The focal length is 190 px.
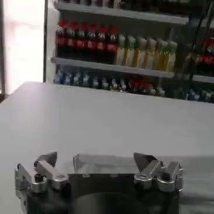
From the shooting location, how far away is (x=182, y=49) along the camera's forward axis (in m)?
1.375

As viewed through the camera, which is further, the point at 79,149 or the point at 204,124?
the point at 204,124

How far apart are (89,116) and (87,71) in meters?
1.138

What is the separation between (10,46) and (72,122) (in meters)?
1.829

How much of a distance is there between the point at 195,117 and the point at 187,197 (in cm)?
33.3

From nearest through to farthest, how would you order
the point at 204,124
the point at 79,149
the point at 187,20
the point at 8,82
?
1. the point at 79,149
2. the point at 204,124
3. the point at 187,20
4. the point at 8,82

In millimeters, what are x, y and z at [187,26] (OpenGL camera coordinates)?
(527, 537, -1350)

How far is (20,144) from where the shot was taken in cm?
33.6

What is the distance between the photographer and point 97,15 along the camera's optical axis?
5.007ft

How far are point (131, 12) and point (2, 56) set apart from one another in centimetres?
138.7

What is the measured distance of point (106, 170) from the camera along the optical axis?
317mm

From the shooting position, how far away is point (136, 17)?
1.294m

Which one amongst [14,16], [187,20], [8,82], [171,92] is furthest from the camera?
[8,82]

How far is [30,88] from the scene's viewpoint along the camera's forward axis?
594mm

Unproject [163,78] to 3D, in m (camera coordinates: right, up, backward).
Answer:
(0.443, 0.228, -1.586)

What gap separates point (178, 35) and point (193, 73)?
1.335 ft

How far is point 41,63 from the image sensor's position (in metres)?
1.960

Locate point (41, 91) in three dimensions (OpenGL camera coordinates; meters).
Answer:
(-0.207, 0.048, -0.583)

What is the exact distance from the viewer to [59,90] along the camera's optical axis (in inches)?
24.25

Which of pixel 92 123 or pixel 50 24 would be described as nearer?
pixel 92 123

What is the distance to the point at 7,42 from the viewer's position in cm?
186.3

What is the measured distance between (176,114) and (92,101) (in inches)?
9.68

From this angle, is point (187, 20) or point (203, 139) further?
point (187, 20)
